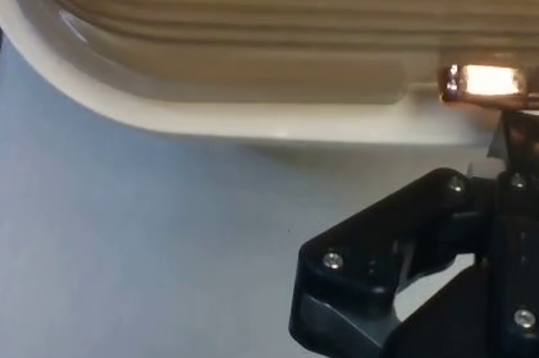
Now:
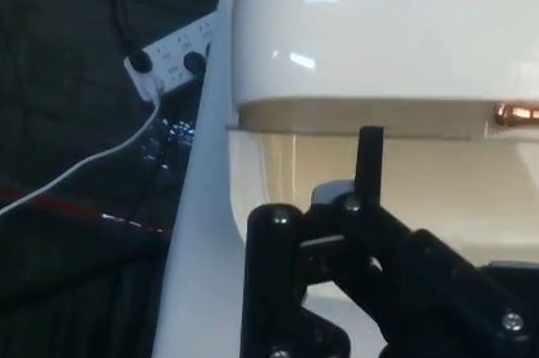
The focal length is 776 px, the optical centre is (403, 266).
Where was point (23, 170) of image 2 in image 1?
out of view
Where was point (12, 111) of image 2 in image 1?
out of view
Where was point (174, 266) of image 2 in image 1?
out of view
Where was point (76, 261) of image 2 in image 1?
out of view
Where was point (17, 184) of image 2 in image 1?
out of view
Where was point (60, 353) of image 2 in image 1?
out of view
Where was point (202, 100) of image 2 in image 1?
out of view
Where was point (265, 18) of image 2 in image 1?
out of view
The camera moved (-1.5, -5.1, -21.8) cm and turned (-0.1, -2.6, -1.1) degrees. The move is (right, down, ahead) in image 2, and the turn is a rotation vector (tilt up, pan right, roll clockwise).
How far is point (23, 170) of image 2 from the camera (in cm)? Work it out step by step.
In image 1: out of view, so can't triangulate
Estimated depth ≈ 145.0 cm
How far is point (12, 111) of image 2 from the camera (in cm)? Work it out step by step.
In image 1: out of view, so can't triangulate
Estimated depth ≈ 143.5 cm
